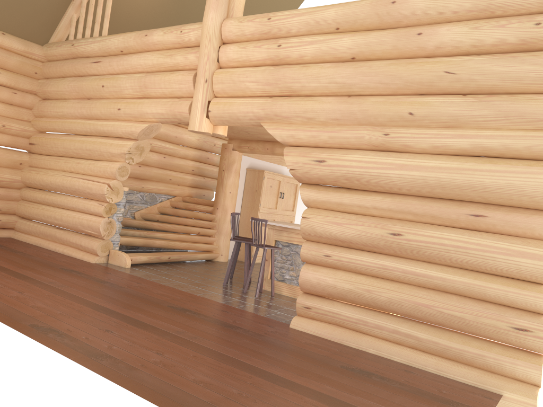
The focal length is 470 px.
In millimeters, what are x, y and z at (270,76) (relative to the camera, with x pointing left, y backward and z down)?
(12, -6918, -1876)

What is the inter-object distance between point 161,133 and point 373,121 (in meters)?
6.63

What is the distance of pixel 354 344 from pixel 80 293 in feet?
12.4

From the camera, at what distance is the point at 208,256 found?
11.2m

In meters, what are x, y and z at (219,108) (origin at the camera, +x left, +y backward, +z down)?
(0.82, -7.43, -1.50)

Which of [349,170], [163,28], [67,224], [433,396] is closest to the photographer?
[433,396]

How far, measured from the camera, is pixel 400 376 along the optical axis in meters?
4.94

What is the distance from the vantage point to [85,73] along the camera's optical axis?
32.2 feet

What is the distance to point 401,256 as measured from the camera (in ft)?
18.7

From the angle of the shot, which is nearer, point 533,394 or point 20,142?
point 533,394

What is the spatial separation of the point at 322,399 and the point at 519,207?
2987 millimetres

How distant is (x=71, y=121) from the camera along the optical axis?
983 cm

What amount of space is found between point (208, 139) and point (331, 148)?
678 cm

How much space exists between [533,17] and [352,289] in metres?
3.68

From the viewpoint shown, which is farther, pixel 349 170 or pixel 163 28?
pixel 163 28

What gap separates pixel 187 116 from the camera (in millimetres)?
7879

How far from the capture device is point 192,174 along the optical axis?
12.5 metres

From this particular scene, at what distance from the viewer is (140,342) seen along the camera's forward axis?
15.9 ft

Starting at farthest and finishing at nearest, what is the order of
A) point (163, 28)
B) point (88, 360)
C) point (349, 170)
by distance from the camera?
1. point (163, 28)
2. point (349, 170)
3. point (88, 360)

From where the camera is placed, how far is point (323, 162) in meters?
6.24

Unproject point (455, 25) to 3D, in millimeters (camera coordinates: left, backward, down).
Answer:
(-2177, -5571, -2114)

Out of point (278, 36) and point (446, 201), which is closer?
point (446, 201)

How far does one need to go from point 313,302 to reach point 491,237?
2.35 m
